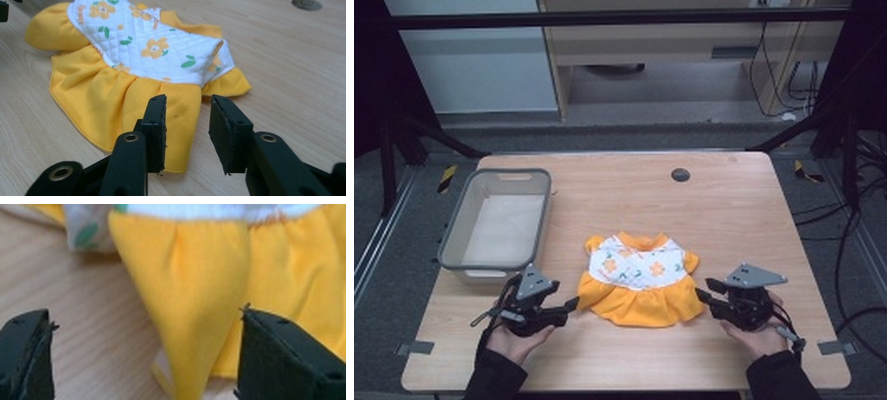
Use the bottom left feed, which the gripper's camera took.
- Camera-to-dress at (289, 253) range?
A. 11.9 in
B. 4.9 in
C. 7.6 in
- C.
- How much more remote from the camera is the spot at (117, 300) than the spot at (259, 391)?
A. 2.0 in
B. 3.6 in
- B.
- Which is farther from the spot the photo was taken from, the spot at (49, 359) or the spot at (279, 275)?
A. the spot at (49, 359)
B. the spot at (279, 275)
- B.
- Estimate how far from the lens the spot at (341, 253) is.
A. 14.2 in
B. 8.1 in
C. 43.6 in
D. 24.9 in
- B.
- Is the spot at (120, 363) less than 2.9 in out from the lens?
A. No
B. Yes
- A.
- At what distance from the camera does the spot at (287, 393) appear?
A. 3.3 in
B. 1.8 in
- A.
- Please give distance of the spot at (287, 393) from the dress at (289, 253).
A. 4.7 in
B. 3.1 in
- A.
